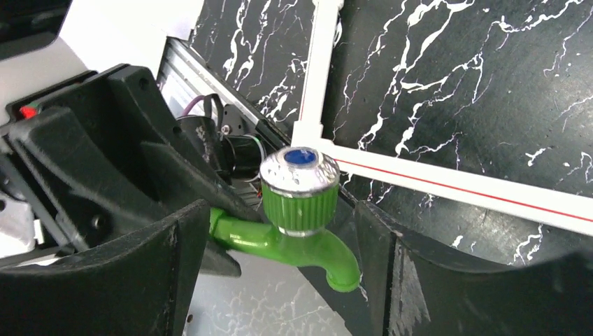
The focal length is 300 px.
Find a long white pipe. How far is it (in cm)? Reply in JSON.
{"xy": [559, 209], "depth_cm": 20.7}
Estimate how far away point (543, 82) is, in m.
0.225
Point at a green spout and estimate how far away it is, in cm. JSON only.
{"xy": [256, 238], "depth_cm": 16.6}
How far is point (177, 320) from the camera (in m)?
0.107
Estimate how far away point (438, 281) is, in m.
0.063
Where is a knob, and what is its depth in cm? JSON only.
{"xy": [299, 171], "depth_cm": 13.3}
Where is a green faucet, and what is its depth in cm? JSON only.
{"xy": [295, 241], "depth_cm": 15.8}
